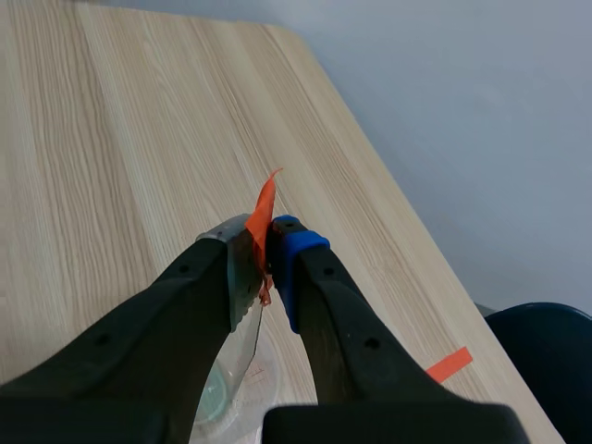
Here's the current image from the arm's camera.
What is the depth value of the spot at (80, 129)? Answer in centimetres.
~42 centimetres
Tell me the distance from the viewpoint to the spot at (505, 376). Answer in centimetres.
~47 centimetres
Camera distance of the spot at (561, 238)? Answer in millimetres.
~1087 millimetres
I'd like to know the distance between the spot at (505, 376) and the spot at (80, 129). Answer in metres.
~0.62 metres
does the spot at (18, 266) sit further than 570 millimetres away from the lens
Nope
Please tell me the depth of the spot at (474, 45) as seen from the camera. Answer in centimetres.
~69 centimetres
